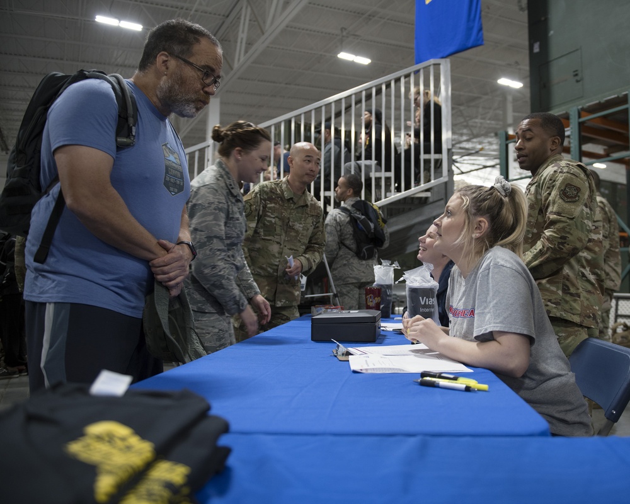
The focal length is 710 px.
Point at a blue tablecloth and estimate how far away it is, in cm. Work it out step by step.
Pixel: (341, 394)
Opposite edges: (137, 385), (546, 423)
Apparent span = sqrt((546 - 137)^2 + (423 - 385)^2) = 411 px
Physical span: about 78.7 cm
Depth = focal length * physical span / apparent span = 710 * 78.7 / 411 = 136.0 cm
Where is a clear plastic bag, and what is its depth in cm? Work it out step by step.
Pixel: (385, 285)
Opposite edges: (385, 259), (385, 317)
Apparent span = 317 - 259 = 58 px
Physical span: about 22.2 cm
Depth = focal length * physical span / apparent span = 710 * 22.2 / 58 = 271.8 cm
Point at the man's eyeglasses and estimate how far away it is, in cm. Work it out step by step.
Pixel: (205, 73)
Opposite edges: (175, 54), (218, 85)
Apparent span = sqrt((218 - 175)^2 + (85 - 54)^2) = 53 px
Physical span: about 14.1 cm
Depth = focal length * physical span / apparent span = 710 * 14.1 / 53 = 188.9 cm
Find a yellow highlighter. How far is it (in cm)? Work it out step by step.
Pixel: (457, 381)
Opposite edges: (414, 380), (487, 387)
Apparent span = sqrt((487 - 414)^2 + (387 - 380)^2) = 73 px
Physical span: about 14.4 cm
Depth = focal length * physical span / apparent span = 710 * 14.4 / 73 = 140.1 cm
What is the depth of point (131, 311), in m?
1.694
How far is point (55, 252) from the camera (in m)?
1.627
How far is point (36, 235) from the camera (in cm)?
163.5
